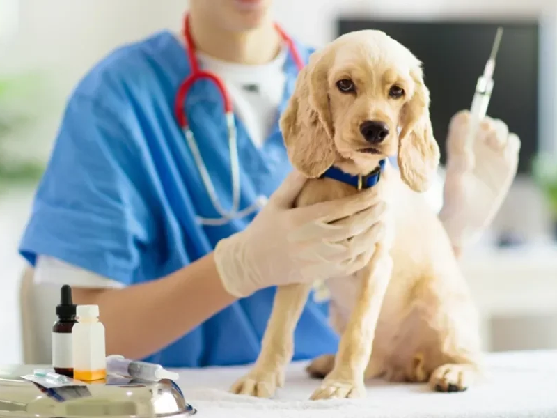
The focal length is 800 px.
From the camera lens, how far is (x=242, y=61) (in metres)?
1.31

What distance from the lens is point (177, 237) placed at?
1.22m

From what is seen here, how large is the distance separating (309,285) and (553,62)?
8.52 feet

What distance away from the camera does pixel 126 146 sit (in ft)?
3.85

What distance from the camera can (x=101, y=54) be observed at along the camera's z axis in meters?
3.32

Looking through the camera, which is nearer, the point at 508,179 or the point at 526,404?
the point at 526,404

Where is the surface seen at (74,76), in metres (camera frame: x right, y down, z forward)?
(-0.84, -0.54, 3.30)

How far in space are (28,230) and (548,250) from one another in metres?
2.33

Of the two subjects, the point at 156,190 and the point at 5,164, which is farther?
the point at 5,164

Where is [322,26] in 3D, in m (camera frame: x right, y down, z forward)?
(0.17, -0.70, 3.09)

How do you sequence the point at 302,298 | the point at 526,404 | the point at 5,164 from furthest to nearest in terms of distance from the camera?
the point at 5,164 → the point at 302,298 → the point at 526,404

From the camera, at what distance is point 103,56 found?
332cm

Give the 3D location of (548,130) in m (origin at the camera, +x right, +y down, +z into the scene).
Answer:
(1.10, -0.32, 3.25)

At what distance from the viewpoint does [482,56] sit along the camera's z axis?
3062 millimetres

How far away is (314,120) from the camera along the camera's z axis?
872 millimetres

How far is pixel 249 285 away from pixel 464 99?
224 cm

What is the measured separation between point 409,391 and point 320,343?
1.23 ft

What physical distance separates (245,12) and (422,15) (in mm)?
2161

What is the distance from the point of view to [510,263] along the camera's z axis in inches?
114

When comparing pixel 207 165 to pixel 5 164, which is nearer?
pixel 207 165

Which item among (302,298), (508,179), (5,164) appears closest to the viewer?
(302,298)

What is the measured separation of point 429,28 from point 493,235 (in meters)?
0.88

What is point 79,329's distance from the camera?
0.77 metres
